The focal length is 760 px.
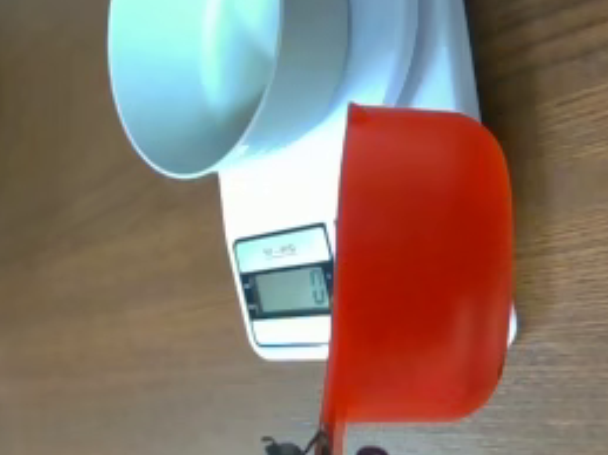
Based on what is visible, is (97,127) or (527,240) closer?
(527,240)

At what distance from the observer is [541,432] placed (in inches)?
11.34

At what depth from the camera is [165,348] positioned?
1.581 feet

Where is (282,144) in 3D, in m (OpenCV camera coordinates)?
(-0.008, -0.033, 0.298)

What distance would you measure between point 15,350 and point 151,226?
0.805 ft

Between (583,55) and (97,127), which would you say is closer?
(583,55)

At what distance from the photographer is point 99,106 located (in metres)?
0.530

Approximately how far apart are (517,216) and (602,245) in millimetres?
36

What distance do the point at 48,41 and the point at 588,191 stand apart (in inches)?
17.79

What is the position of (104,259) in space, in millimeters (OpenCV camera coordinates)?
(-137, 21, 533)

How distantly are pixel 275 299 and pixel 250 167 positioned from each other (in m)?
0.065

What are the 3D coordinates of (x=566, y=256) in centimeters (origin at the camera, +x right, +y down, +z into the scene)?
(9.7, 1.1, 27.6)

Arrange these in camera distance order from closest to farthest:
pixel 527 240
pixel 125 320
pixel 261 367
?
pixel 527 240, pixel 261 367, pixel 125 320

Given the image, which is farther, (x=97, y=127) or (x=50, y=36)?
(x=50, y=36)

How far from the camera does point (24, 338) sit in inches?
25.24

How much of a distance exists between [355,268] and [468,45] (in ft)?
0.708

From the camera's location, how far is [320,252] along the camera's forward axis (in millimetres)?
344

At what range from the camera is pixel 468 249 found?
3.82 inches

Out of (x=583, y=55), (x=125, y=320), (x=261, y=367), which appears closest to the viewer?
(x=583, y=55)

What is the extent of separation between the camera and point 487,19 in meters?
0.296

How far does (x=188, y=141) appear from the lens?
0.333 metres

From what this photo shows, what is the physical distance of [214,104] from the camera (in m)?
0.351

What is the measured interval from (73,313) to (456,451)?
0.347 m
